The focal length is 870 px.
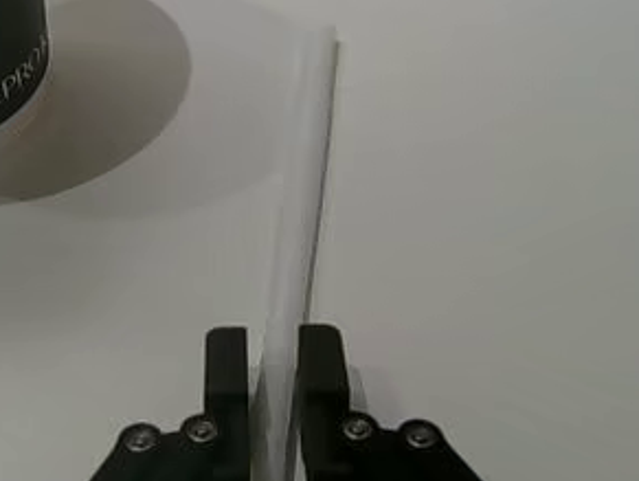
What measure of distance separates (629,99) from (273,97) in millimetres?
95

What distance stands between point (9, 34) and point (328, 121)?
0.276 feet

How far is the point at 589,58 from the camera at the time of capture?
0.813ft

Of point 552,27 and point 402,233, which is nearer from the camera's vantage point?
point 402,233

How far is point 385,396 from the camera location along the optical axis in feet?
0.59

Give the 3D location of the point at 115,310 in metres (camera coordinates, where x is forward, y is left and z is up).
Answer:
(0.190, 0.046, -0.016)

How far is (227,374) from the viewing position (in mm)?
160

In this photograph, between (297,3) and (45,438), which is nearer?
(45,438)

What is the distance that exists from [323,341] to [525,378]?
0.05 m

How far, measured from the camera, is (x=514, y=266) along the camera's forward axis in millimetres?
203

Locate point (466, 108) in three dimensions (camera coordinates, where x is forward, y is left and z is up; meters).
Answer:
(0.233, -0.039, 0.035)

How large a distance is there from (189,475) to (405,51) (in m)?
0.14

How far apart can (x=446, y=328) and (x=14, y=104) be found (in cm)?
11.8

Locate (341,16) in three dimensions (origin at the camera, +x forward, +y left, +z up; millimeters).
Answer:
(254, -6, 66)

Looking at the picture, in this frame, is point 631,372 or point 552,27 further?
point 552,27

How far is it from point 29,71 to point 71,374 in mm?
79

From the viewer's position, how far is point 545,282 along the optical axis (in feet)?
0.66

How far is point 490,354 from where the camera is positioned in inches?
7.44

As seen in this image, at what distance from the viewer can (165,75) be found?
0.775 ft

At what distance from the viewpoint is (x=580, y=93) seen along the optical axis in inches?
9.40

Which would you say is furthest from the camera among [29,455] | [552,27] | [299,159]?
[552,27]

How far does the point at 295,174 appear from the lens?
21.5 centimetres

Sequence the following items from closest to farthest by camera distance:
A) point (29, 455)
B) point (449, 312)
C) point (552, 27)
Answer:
point (29, 455), point (449, 312), point (552, 27)
